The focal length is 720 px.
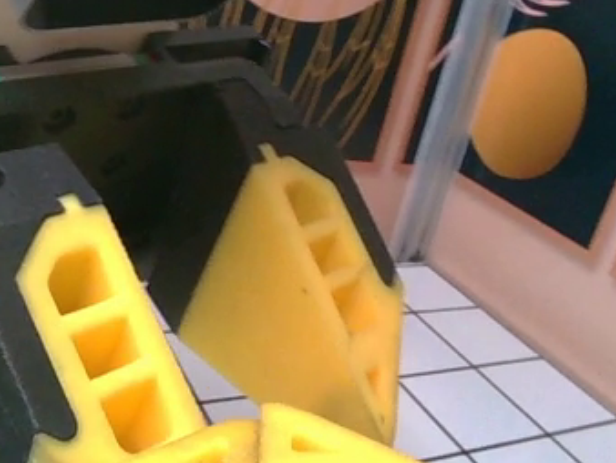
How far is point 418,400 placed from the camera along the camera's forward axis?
26.40 inches

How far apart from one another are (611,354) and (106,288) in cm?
76.4

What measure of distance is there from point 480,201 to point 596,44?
0.235 metres

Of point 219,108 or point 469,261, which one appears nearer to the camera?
point 219,108

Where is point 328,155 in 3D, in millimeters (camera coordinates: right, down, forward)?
(4, -17, 159)

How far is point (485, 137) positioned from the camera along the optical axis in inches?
36.36

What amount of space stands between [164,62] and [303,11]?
2.201 ft

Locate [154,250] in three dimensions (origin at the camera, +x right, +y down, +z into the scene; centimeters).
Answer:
(-3.9, 0.5, 17.8)

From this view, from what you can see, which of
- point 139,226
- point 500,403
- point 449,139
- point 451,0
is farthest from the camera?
point 449,139

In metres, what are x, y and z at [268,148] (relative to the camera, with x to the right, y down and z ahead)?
(-0.008, -0.017, 0.149)

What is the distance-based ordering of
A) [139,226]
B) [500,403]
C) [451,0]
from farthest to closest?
[451,0], [500,403], [139,226]

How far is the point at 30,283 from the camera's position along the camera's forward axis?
0.105m

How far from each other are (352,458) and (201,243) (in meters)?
0.093

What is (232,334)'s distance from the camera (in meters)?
0.163

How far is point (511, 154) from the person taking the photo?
0.888 m

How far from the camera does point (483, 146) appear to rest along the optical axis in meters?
0.927

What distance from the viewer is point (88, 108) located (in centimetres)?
13.4

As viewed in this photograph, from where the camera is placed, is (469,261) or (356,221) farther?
(469,261)

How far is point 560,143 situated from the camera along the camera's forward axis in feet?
2.728

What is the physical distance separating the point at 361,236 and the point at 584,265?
0.715 metres

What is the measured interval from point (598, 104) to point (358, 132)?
0.272 metres

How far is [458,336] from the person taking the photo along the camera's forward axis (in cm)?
79.7

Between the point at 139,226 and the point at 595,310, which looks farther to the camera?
the point at 595,310
